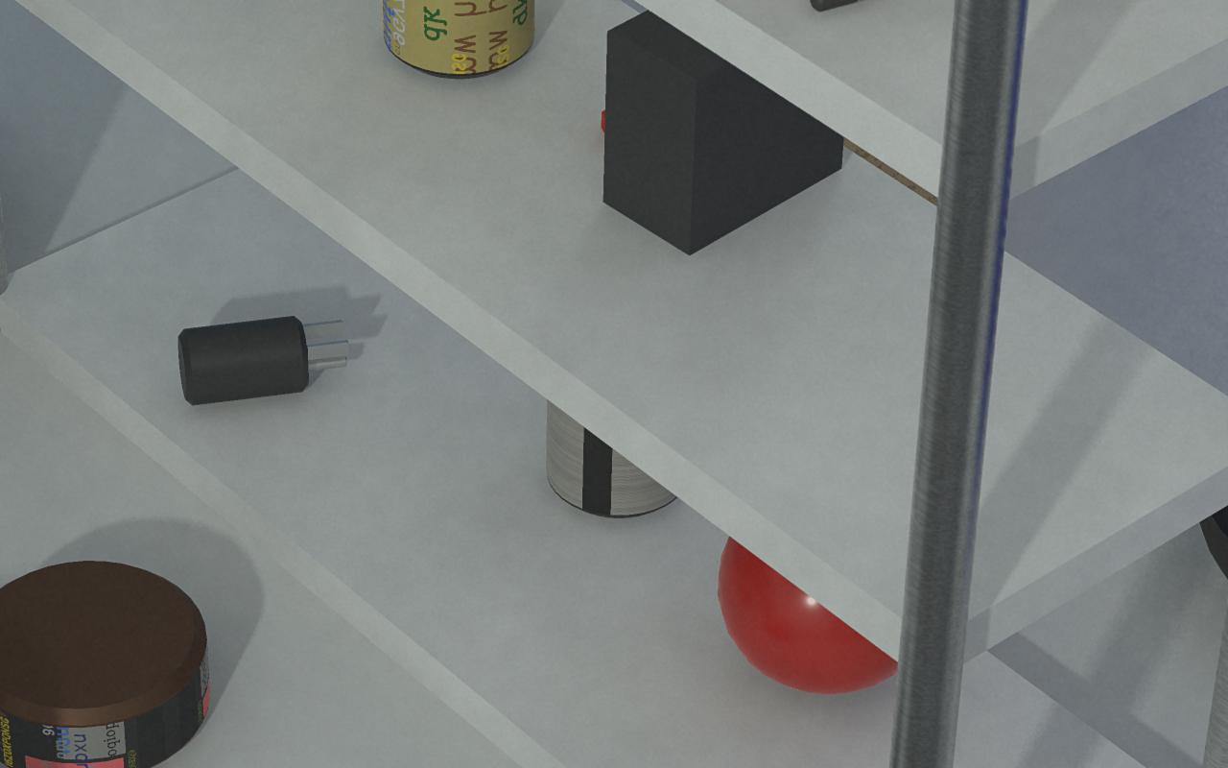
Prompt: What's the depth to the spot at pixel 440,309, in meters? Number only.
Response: 1.35

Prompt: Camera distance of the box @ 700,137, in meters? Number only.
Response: 1.33

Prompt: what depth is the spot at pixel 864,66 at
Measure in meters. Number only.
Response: 1.14

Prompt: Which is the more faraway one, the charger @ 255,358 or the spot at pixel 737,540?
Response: charger @ 255,358

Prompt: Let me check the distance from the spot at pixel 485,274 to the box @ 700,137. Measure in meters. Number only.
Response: 0.08

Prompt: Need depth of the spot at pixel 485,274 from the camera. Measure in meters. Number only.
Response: 1.35

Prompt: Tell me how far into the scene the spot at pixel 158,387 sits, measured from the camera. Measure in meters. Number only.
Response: 1.57

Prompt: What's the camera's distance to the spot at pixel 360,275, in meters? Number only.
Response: 1.63

